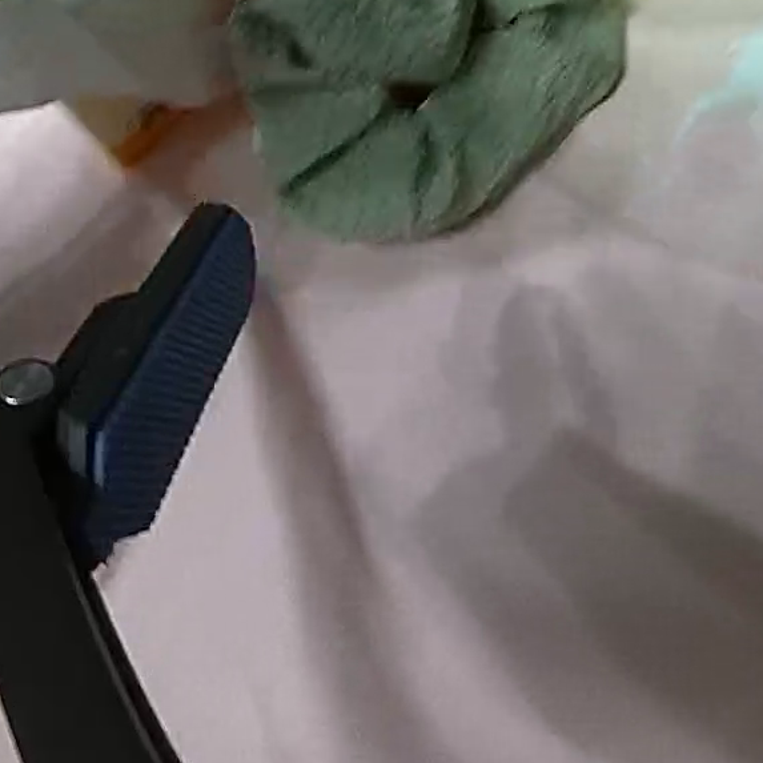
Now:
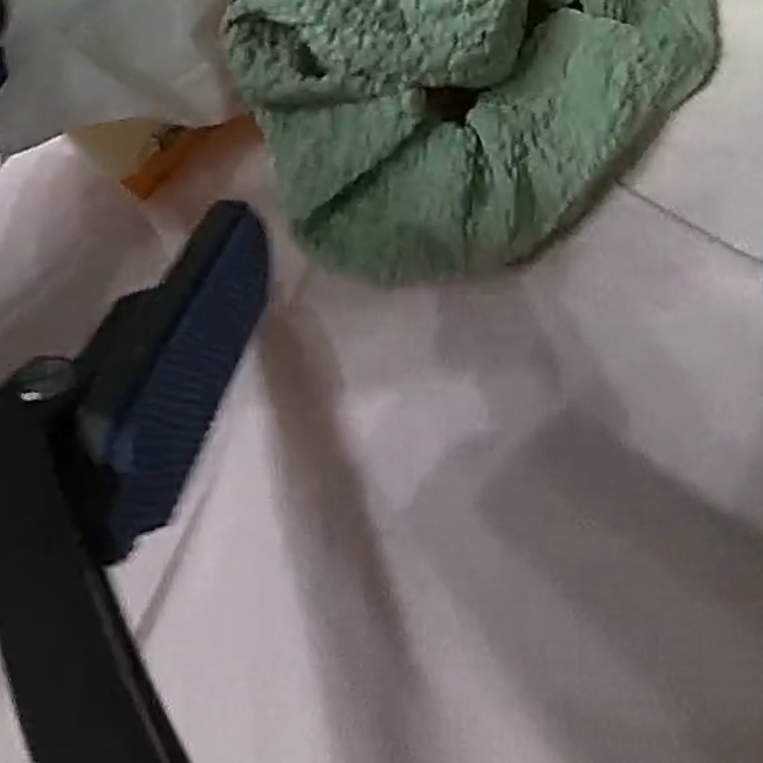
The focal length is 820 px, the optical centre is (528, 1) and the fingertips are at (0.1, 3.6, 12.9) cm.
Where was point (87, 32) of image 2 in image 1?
[92, 15]
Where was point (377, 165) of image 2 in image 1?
[347, 143]
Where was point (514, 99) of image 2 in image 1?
[457, 96]
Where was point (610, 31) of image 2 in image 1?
[537, 47]
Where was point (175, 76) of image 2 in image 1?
[165, 62]
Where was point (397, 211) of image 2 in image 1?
[360, 180]
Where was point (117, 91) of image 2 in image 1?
[115, 68]
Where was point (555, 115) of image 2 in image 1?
[490, 111]
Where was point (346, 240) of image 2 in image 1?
[318, 202]
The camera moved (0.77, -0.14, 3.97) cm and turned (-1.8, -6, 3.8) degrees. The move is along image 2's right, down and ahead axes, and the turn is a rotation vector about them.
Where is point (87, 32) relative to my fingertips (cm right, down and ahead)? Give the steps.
In image 1: (92, 15)
Lens distortion: noticeable, but triangulation still works here
Corrected for the turn = (92, 15) rotated by (1.8, 6, -3.8) degrees = (198, 14)
Disparity in x = 198 − 87 = 111 px
Pixels from centre = 198 − 528 = -330 px
Depth = (focal length × move right − pixels from centre × move ahead) ÷ disparity = (820 × 0.77 − (-330) × 3.97) ÷ 111 = (631.4 − (-1310.1)) ÷ 111 = 1941.5 ÷ 111 = 17.5 cm
Right of the camera ≈ -10.5 cm
Down from the camera ≈ 0.7 cm
Offset = (right, down, depth) − fingertips = (-10.5, 0.7, 17.5) − (0.1, 3.6, 12.9) = (-10.6, -2.9, 4.6) cm
If I closed now, would that point be between the fingertips? no
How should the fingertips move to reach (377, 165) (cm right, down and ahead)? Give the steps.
In image 1: (347, 143)
Lens distortion: small
Corrected for the turn = (347, 143) rotated by (1.8, 6, -3.8) degrees = (445, 123)
Disparity in x = 445 − 377 = 68 px
Pixels from centre = 445 − 528 = -83 px
Depth = (focal length × move right − pixels from centre × move ahead) ÷ disparity = (820 × 0.77 − (-83) × 3.97) ÷ 68 = (631.4 − (-329.51)) ÷ 68 = 960.91 ÷ 68 = 14.1 cm
Right of the camera = (x − centre x) × depth ÷ focal length = (377 − 528) × 14.1 ÷ 820 = -2.6 cm
Down from the camera = (y − centre y) × depth ÷ focal length = (165 − 1) × 14.1 ÷ 820 = 2.8 cm
Offset = (right, down, depth) − fingertips = (-2.6, 2.8, 14.1) − (0.1, 3.6, 12.9) = (-2.7, -0.8, 1.2) cm
If I closed now, would that point be between the fingertips? maybe
